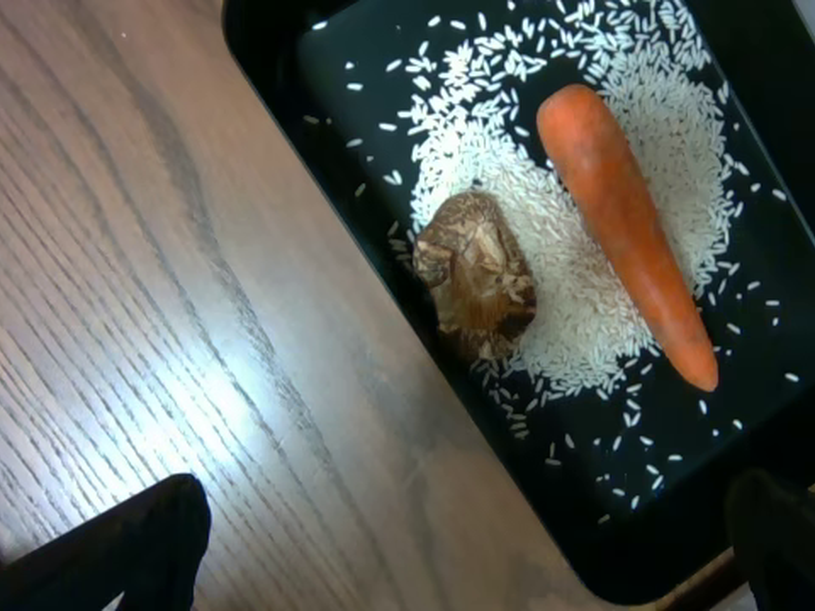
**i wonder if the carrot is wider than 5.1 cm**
no

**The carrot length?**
14 cm

